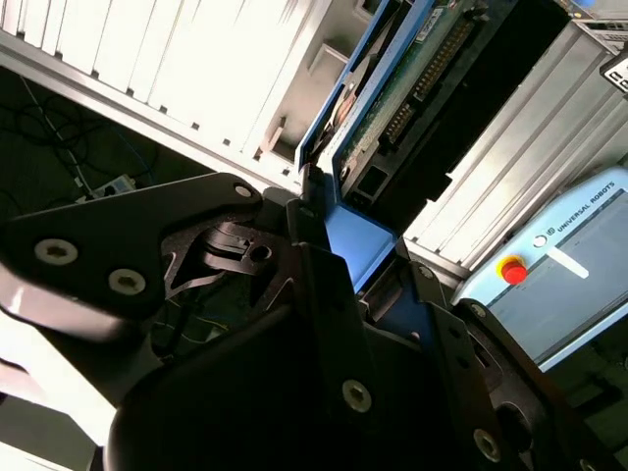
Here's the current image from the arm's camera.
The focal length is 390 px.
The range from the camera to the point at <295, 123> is 44.9 cm.
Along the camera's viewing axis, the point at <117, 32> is 40.8 cm out.
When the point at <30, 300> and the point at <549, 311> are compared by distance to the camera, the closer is the point at <30, 300>.
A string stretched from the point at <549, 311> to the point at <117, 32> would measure 65.7 cm.
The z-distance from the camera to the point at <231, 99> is 44.2 cm.
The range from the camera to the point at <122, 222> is 8.0 cm.
